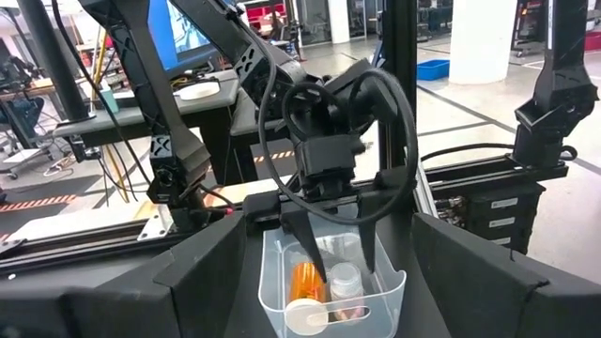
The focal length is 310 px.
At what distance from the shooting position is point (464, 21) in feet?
10.655

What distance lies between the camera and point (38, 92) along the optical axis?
2.998m

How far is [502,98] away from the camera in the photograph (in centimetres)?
303.2

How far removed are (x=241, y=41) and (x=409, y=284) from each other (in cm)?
34.9

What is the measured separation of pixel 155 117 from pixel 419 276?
0.413m

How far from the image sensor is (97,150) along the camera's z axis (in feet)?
2.627

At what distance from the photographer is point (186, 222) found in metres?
0.492

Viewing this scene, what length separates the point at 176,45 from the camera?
77.9 cm

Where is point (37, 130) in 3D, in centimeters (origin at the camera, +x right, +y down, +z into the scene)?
(-287.0, -44.0, 324.4)

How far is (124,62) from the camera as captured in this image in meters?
0.401

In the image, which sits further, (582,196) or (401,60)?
(582,196)

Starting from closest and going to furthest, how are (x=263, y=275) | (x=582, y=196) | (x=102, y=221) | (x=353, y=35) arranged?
1. (x=263, y=275)
2. (x=102, y=221)
3. (x=582, y=196)
4. (x=353, y=35)

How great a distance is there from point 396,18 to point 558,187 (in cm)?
204.6

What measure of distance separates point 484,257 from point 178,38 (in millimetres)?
885

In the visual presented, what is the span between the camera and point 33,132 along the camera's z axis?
3119mm

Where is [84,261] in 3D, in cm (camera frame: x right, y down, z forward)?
(-36.1, 14.9, 49.8)
